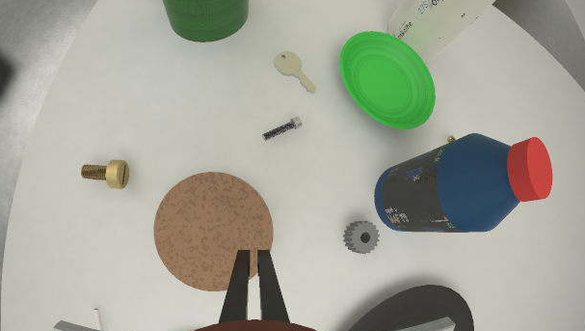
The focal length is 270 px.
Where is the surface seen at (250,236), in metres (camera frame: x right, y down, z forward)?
(-0.031, 0.053, 0.196)

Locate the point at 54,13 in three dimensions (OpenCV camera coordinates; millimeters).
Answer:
(-1214, -831, 868)

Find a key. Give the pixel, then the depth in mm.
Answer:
[293,68], 232 mm

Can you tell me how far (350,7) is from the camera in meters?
0.267

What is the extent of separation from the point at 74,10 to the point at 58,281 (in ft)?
4.765

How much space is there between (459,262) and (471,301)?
5.3 cm

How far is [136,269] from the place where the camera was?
0.178 meters

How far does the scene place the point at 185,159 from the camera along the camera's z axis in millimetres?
203

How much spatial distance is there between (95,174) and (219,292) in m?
0.135

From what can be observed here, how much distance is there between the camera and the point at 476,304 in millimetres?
225

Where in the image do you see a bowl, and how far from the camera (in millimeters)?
(387,79), 248 millimeters

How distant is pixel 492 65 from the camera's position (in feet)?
0.987

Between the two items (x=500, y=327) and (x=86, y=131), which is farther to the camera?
(x=500, y=327)

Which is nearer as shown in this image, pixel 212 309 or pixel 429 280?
pixel 212 309

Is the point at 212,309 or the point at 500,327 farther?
the point at 500,327

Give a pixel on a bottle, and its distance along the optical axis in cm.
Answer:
(463, 185), 12.6 cm

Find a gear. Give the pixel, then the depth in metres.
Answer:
(366, 237), 0.206 metres

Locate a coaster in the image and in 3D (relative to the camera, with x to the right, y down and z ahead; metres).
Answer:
(211, 229), at (-0.060, 0.048, 0.192)

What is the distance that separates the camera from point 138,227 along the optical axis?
0.185 metres

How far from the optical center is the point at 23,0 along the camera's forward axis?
2.766 ft

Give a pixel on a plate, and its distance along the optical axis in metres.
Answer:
[417,313], 0.203 metres

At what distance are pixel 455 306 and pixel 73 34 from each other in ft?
5.040

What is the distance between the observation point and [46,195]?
171 millimetres
